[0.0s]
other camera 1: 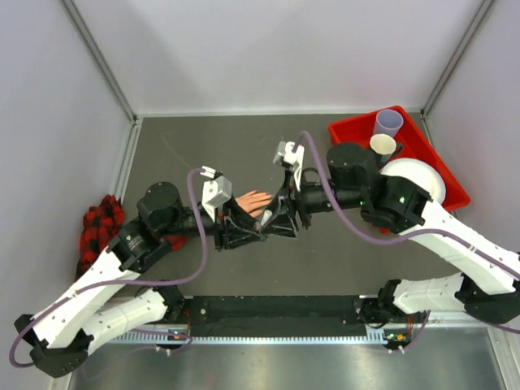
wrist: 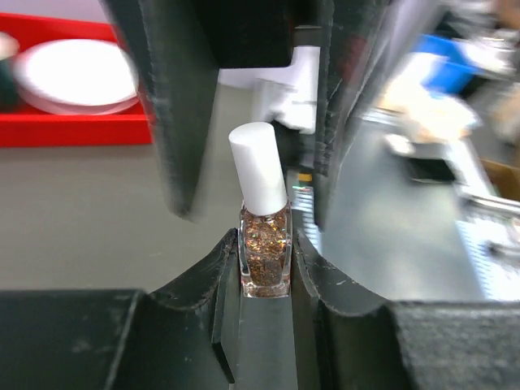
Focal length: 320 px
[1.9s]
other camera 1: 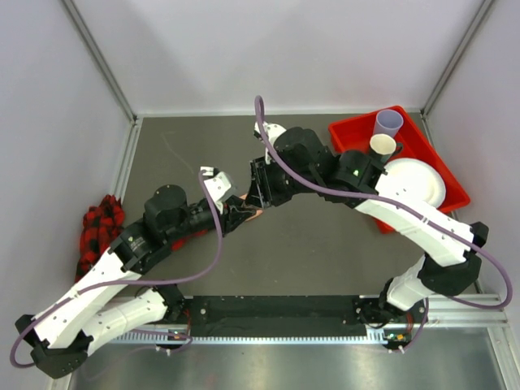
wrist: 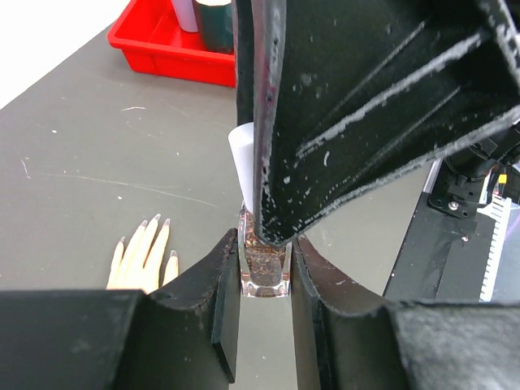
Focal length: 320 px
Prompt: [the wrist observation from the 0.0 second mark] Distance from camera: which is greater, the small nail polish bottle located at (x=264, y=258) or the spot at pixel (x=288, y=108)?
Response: The spot at pixel (x=288, y=108) is further.

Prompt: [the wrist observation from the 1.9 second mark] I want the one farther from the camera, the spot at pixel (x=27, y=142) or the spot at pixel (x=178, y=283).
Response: the spot at pixel (x=27, y=142)

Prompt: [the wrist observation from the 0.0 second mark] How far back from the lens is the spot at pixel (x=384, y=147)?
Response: Depth: 30.5 inches.

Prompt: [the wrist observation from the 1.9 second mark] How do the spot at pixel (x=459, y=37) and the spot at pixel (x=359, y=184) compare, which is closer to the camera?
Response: The spot at pixel (x=459, y=37) is nearer.

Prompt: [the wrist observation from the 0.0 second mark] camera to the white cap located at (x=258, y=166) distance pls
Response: 4.2 inches or so.

